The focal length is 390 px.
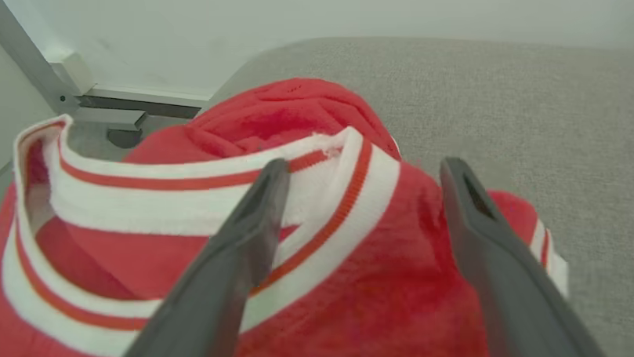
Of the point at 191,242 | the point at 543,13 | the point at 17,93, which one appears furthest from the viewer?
the point at 17,93

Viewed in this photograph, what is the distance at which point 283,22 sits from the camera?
574 millimetres

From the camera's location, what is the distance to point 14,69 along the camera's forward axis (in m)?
0.688

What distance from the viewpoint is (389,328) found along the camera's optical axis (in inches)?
3.83

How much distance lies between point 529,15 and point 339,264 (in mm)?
483

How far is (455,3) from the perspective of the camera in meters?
0.456

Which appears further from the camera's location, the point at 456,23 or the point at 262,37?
the point at 262,37

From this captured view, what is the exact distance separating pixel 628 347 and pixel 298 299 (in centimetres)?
12.9

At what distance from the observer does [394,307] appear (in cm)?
9.7

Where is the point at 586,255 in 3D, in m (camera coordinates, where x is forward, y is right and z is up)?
(0.157, 0.117, -0.034)

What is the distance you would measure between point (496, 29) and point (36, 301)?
20.35 inches

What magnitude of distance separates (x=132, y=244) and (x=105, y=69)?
2.692 ft

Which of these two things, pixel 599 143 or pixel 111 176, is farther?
pixel 599 143

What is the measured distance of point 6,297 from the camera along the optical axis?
125 millimetres

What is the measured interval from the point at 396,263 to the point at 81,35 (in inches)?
34.26

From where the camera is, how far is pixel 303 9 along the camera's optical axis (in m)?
0.545

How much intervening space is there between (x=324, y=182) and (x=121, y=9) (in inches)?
28.81

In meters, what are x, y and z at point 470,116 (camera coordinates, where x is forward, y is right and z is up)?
(0.235, 0.099, 0.039)

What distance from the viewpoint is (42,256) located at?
0.128 m

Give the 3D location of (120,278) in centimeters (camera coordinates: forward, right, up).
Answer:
(11.5, -5.5, -2.8)

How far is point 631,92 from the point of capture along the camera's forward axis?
0.227 metres

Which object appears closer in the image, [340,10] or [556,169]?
[556,169]

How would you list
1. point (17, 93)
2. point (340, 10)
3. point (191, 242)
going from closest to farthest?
point (191, 242), point (340, 10), point (17, 93)
